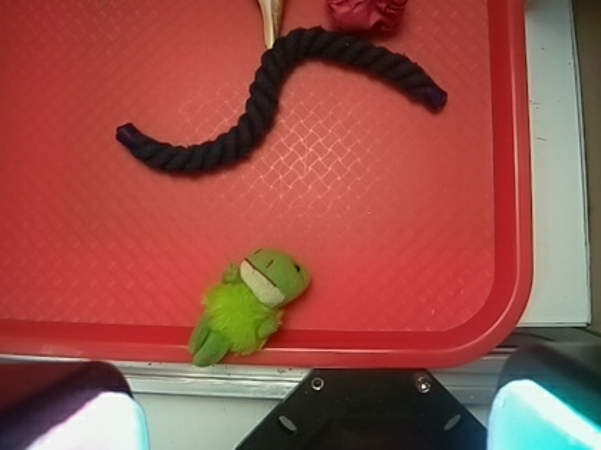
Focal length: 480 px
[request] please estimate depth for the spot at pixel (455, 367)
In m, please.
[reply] Approx. 0.263 m
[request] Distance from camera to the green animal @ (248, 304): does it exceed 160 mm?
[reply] Yes
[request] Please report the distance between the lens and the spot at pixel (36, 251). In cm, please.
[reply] Approx. 28.4 cm
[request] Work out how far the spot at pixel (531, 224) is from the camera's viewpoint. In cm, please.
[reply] Approx. 26.7 cm
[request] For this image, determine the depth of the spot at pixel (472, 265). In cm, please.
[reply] Approx. 27.9 cm
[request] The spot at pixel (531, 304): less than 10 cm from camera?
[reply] No
